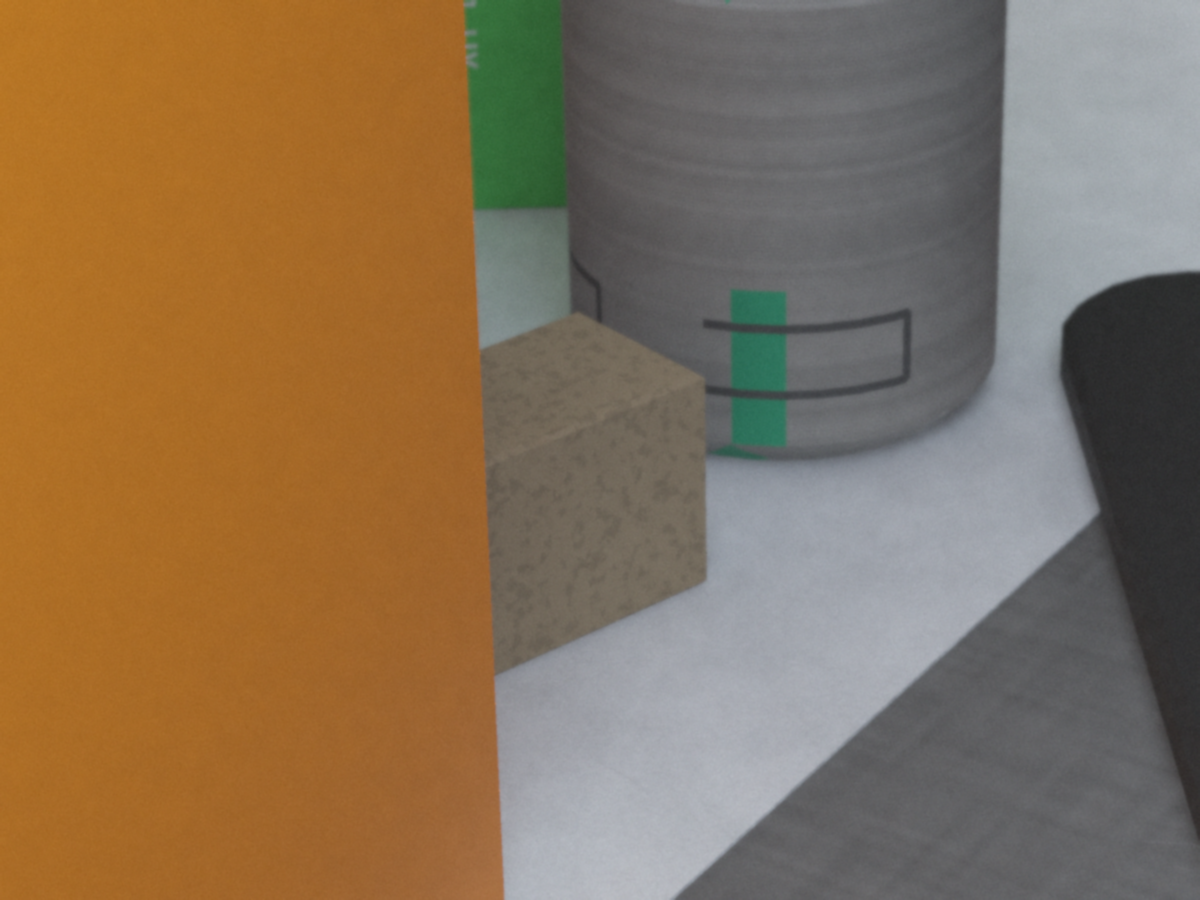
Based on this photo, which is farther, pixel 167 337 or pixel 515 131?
pixel 515 131

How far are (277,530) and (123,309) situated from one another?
4.8 cm

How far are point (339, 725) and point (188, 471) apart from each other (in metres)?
0.056

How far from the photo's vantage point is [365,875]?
0.423 meters

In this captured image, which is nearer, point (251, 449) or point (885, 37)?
point (251, 449)

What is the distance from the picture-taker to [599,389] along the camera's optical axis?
524 millimetres

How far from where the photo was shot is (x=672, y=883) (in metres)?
0.475

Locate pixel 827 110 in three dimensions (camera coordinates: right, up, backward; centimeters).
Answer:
(3.6, 5.3, -54.4)

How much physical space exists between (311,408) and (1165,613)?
17.5 cm

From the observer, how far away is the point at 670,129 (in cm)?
55.1

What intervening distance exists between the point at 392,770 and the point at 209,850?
0.047 meters

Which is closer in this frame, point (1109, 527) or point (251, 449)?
point (251, 449)

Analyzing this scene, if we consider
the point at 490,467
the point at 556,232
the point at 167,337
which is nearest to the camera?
the point at 167,337

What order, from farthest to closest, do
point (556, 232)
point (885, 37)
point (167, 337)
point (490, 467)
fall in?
point (556, 232) → point (885, 37) → point (490, 467) → point (167, 337)

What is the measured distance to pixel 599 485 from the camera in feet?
1.710

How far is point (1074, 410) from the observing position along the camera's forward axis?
0.584 metres

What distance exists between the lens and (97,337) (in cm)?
34.0

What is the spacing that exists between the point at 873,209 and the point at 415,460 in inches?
6.21

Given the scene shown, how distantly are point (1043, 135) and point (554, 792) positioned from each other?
250mm

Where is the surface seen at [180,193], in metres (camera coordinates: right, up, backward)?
(-0.042, 0.026, -0.351)

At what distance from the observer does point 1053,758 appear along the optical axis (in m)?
0.501

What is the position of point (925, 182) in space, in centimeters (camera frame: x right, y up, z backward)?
(5.2, 4.3, -55.7)

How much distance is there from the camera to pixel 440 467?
0.423m
